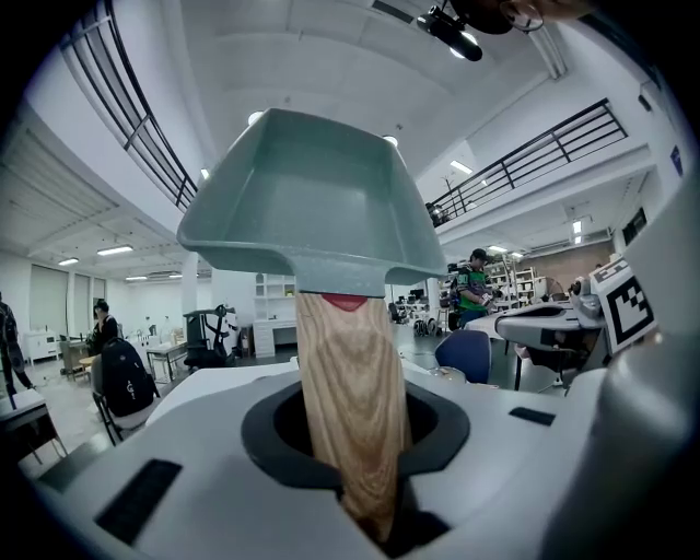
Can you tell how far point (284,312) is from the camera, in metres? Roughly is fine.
3.7
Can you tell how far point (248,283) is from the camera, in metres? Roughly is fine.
3.4
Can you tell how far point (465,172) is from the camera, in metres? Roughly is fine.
4.7
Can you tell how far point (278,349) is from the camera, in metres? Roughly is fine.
3.5
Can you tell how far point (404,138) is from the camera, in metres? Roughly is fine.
3.7
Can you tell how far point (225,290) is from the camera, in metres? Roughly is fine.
3.2
